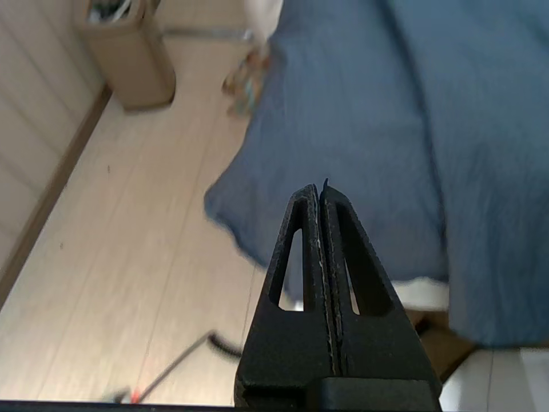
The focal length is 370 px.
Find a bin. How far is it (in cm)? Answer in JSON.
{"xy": [123, 42], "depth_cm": 101.7}
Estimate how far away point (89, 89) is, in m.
1.153
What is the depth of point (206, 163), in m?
1.152
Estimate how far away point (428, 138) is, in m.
0.311
